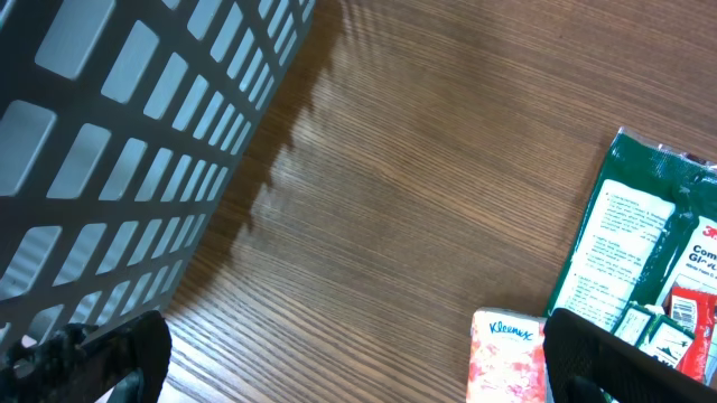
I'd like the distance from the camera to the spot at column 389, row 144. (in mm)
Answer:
305 mm
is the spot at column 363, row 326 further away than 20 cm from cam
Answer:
Yes
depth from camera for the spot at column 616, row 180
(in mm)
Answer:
285 mm
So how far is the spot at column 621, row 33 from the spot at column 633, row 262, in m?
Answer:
0.191 m
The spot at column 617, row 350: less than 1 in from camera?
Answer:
No
